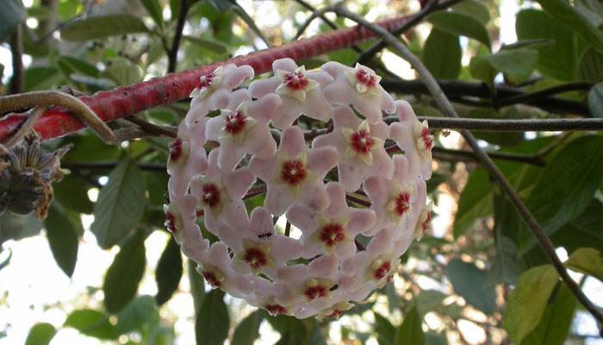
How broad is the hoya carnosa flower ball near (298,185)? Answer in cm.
8.2
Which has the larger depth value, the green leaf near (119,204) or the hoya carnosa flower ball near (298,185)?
green leaf
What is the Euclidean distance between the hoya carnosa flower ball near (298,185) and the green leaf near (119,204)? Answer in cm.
15.0
